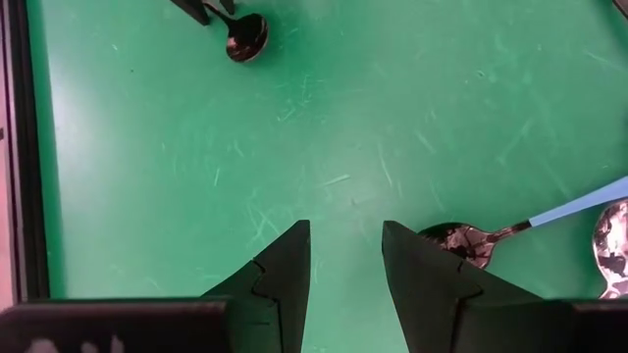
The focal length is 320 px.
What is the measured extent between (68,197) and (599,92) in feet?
1.31

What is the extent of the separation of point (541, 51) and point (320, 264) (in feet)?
0.57

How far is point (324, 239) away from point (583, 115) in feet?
0.51

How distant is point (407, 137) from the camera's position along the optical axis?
190mm

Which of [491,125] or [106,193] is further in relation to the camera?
[106,193]

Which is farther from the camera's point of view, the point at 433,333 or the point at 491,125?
the point at 491,125

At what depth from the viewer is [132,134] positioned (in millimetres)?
270

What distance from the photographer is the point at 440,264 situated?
0.07 m

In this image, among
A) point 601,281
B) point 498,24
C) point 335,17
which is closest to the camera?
point 601,281

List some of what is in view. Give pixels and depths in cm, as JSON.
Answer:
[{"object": "flat light-blue handle", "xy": [579, 204], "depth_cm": 15.4}]

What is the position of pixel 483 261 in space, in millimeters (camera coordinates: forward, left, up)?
(158, -83, -41)

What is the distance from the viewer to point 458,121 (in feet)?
0.59

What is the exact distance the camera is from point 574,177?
0.521ft

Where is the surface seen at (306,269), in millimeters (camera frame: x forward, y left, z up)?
(89, 3, -25)

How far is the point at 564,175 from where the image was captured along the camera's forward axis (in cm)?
16.1

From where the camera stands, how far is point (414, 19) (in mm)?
198

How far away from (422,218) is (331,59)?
120 millimetres

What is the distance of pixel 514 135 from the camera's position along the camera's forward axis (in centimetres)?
17.0
